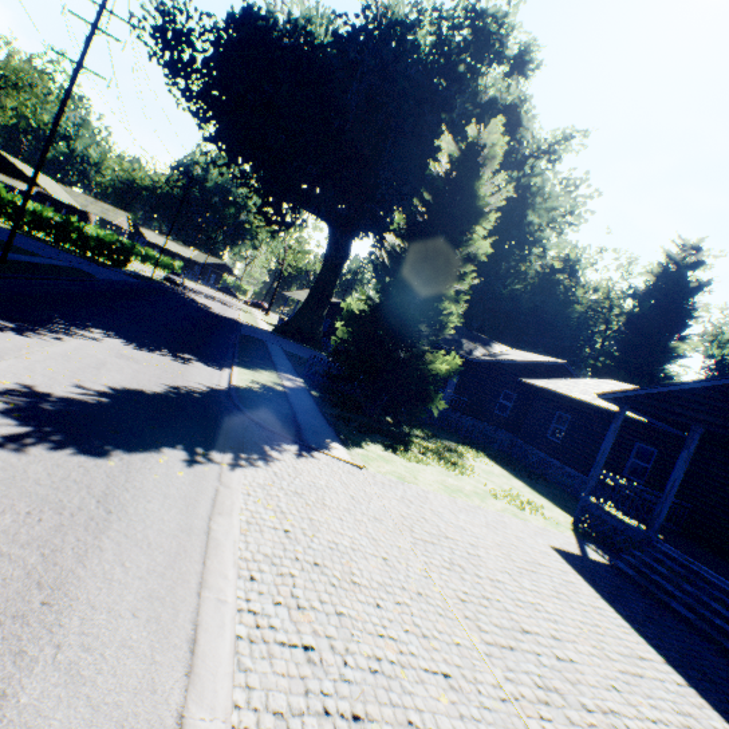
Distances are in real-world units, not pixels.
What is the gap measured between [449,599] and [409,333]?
1212 cm

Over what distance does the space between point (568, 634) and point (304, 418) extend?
8.45 m

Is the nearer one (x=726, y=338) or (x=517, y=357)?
(x=517, y=357)

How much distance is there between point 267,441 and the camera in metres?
9.99

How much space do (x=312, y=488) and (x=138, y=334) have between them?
36.1ft

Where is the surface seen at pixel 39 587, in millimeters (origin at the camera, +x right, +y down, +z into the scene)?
(-2840, 1939, 3777)

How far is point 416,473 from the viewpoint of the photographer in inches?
512

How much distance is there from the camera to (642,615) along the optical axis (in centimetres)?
943

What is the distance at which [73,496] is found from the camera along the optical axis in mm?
5152

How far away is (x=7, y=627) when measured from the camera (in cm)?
332

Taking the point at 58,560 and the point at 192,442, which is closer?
the point at 58,560

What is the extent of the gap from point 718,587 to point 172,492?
1299 cm

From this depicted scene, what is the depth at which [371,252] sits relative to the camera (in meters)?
52.5

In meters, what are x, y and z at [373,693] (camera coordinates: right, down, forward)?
(0.08, 3.08, 4.18)

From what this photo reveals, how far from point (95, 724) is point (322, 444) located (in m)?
8.50

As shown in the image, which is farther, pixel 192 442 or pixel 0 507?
pixel 192 442

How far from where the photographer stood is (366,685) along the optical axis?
4241 mm

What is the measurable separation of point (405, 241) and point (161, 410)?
13.1 meters

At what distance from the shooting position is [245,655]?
402 centimetres

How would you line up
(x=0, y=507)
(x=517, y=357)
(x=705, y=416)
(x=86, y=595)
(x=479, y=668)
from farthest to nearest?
(x=517, y=357) → (x=705, y=416) → (x=479, y=668) → (x=0, y=507) → (x=86, y=595)

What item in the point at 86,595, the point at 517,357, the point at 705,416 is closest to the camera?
the point at 86,595

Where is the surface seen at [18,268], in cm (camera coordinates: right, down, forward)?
(-1492, -415, 1793)

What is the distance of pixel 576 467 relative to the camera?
21928 millimetres
